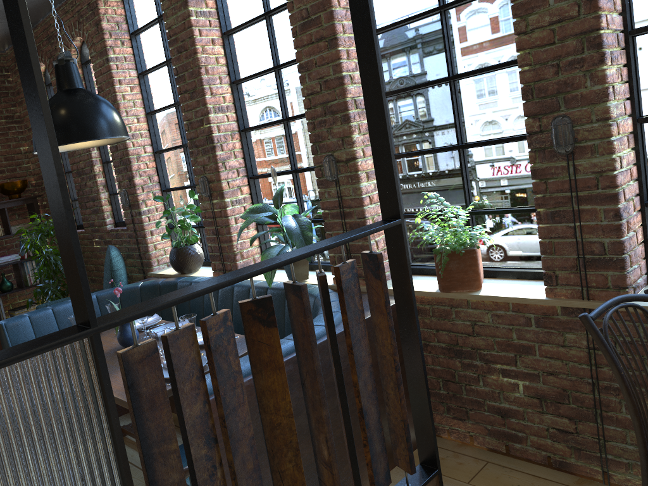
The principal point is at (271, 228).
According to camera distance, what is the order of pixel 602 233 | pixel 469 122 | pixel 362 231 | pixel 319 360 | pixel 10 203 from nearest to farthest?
pixel 319 360 < pixel 362 231 < pixel 602 233 < pixel 469 122 < pixel 10 203

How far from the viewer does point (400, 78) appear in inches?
118

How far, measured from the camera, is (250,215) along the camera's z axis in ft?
11.8

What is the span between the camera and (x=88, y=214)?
560cm

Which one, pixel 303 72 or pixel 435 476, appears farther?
pixel 303 72

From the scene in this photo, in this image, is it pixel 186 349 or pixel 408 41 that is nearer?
pixel 186 349

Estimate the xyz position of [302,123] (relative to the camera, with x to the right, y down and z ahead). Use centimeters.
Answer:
(20, -68, 360)

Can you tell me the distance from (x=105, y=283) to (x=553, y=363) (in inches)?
140

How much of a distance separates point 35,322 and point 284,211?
77.2 inches

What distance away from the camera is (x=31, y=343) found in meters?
0.73

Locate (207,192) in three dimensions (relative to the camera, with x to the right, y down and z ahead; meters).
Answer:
(-0.45, -0.26, 3.97)

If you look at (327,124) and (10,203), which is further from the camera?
(10,203)

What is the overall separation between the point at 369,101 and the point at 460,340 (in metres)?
1.88

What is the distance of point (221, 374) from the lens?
0.91 metres

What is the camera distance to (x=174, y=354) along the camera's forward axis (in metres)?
0.85

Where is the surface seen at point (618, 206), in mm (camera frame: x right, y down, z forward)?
(1324, -84, 2126)

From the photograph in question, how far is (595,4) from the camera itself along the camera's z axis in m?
2.02

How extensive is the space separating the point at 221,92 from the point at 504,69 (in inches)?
77.0

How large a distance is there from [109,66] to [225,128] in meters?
1.44

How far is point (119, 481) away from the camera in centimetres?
79

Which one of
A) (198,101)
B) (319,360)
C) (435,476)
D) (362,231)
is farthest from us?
(198,101)

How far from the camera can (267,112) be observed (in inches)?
150

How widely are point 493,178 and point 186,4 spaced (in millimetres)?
2313
